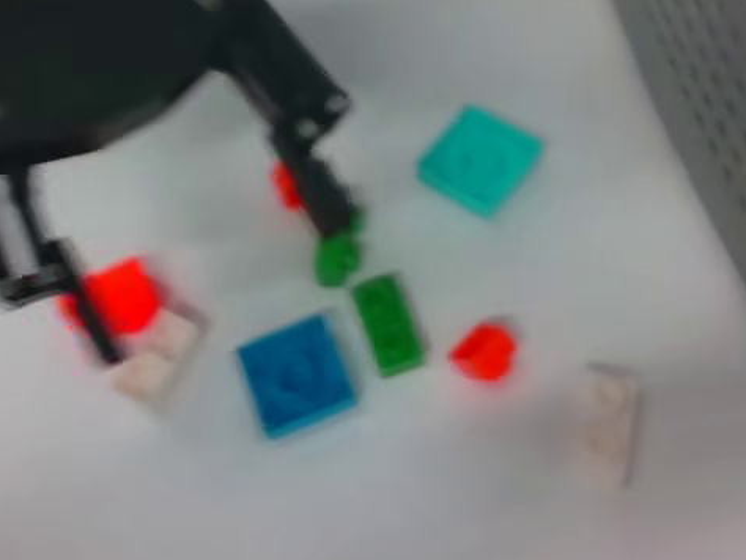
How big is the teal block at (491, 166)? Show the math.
Real span ≈ 3.3 cm
Edge pixels: (441, 137), (520, 183)
Apparent span = √((520 − 441)² + (183 − 137)²) = 91 px
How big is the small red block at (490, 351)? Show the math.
Real span ≈ 1.8 cm
Edge pixels: (468, 374), (509, 333)
Apparent span = √((509 − 468)² + (374 − 333)²) = 58 px
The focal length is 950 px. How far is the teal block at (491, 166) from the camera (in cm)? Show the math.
Distance from the camera = focal length × real span ÷ apparent span = 950 × 3.3 ÷ 91 = 34.5 cm
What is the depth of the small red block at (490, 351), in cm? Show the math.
Distance from the camera = focal length × real span ÷ apparent span = 950 × 1.8 ÷ 58 = 29.5 cm
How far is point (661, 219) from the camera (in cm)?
32.0
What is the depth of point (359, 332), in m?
0.321
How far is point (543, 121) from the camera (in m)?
0.343
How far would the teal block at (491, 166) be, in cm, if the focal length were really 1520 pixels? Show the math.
Distance from the camera = focal length × real span ÷ apparent span = 1520 × 3.3 ÷ 91 = 55.1 cm
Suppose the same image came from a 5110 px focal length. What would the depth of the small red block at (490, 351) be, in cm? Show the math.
Distance from the camera = focal length × real span ÷ apparent span = 5110 × 1.8 ÷ 58 = 158.6 cm
